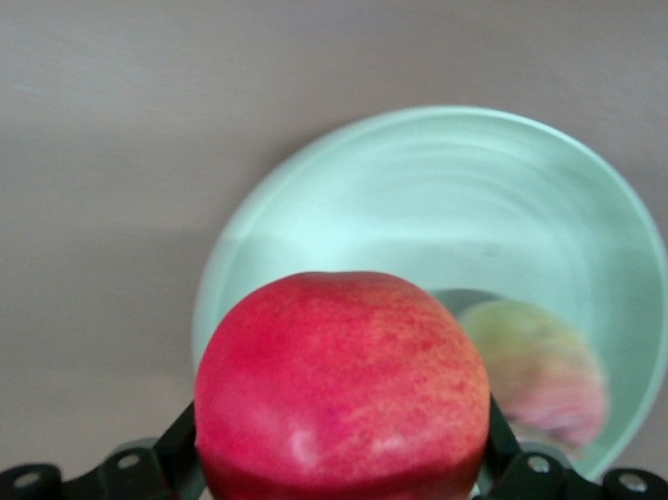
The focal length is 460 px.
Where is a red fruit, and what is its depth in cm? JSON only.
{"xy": [343, 388], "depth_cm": 10.2}
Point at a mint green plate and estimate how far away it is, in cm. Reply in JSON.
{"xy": [474, 199], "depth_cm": 22.2}
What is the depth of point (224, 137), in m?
0.210
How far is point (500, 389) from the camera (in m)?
0.182
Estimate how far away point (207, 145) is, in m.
0.210
